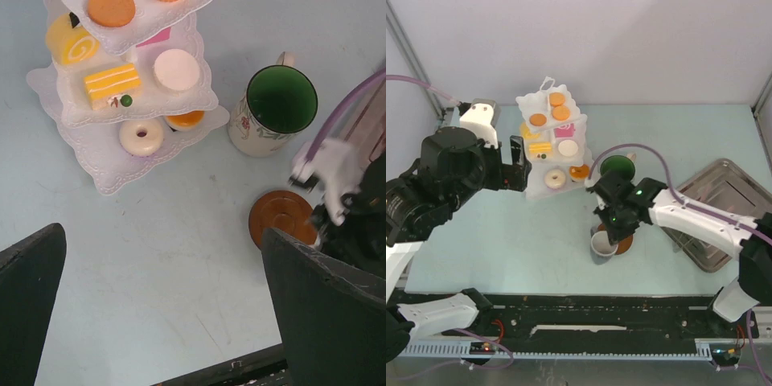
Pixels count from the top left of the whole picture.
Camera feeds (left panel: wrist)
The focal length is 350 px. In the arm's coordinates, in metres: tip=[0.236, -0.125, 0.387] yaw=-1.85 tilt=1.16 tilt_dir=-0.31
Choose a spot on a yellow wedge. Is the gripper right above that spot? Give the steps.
Yellow wedge: pixel (113, 80)
Spot straight below the gripper: (143, 274)
Gap right in the image ≈ -0.043 m
Gap up in the image ≈ 0.218 m
Image right, in the arm's axes = (cos(yaw), sin(yaw)) = (cos(-1.85), sin(-1.85)) = (-0.276, -0.961)
Image up, in the arm's axes = (-sin(yaw), cos(yaw)) = (0.961, -0.276)
Move = gap right × image right + gap up × image up = -0.043 × (-0.276, -0.961) + 0.218 × (0.961, -0.276) = (0.221, -0.019) m
New position = tip + move = (0.236, -0.125) + (0.221, -0.019) = (0.457, -0.144) m
Length of the move = √(0.221² + (-0.019)²) = 0.222 m
Lined up (within 0.02 m)? 0.222 ≥ 0.02, so no
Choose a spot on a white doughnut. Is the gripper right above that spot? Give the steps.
White doughnut: pixel (141, 136)
Spot straight below the gripper: (143, 274)
Gap right in the image ≈ -0.007 m
Gap up in the image ≈ 0.204 m
Image right, in the arm's axes = (cos(yaw), sin(yaw)) = (cos(-1.85), sin(-1.85)) = (-0.276, -0.961)
Image up, in the arm's axes = (-sin(yaw), cos(yaw)) = (0.961, -0.276)
Move = gap right × image right + gap up × image up = -0.007 × (-0.276, -0.961) + 0.204 × (0.961, -0.276) = (0.198, -0.050) m
New position = tip + move = (0.236, -0.125) + (0.198, -0.050) = (0.434, -0.175) m
Length of the move = √(0.198² + (-0.050)²) = 0.204 m
Lined up (within 0.02 m)? 0.204 ≥ 0.02, so no
